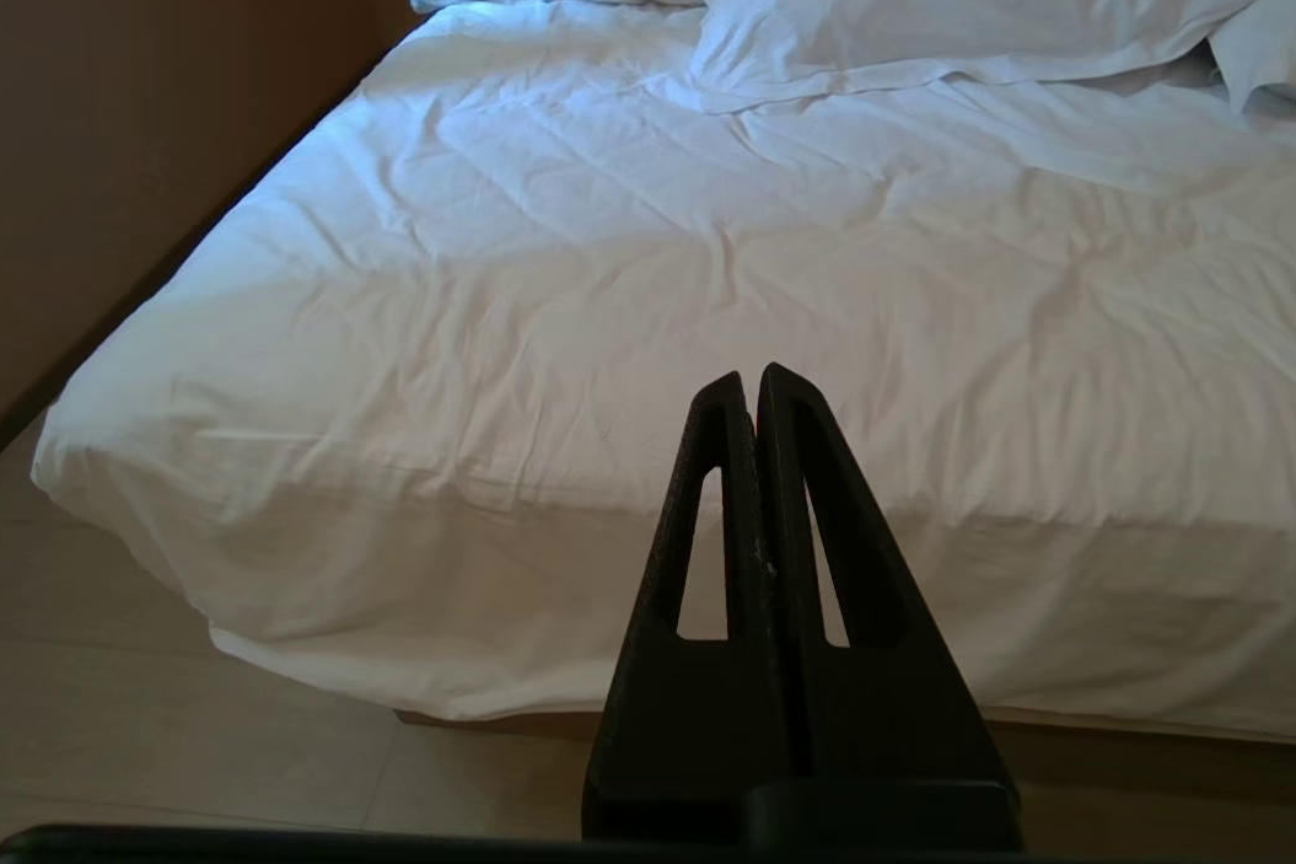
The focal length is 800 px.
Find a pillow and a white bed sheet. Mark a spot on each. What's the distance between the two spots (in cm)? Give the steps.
Pillow: pixel (804, 36), depth: about 98.8 cm
White bed sheet: pixel (1108, 288), depth: about 67.2 cm
Difference across the image: about 42.4 cm
Depth difference = 98.8 - 67.2 = 31.6 cm
Total distance = sqrt(difference across the image^2 + depth difference^2) = sqrt(42.4^2 + 31.6^2) = 52.9 cm
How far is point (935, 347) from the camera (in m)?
0.623
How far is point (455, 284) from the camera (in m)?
0.702
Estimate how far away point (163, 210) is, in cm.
189.7
